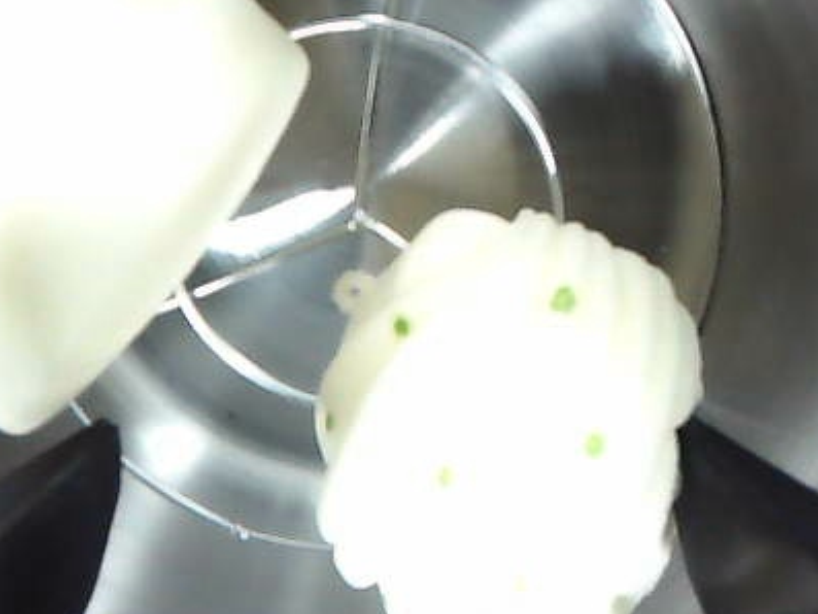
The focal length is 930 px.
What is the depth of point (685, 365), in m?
0.112
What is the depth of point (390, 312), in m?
0.120
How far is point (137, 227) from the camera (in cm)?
10.1
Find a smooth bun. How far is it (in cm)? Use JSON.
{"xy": [46, 186], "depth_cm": 9.7}
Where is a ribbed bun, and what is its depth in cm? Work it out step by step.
Location: (514, 425)
Endpoints: (317, 398), (676, 463)
Size in pixels = √((676 − 317)² + (463 − 398)²) = 365 px
True size ≈ 4.6 cm
Distance = focal length × true size ÷ size in pixels = 930 × 4.6 ÷ 365 = 11.7 cm
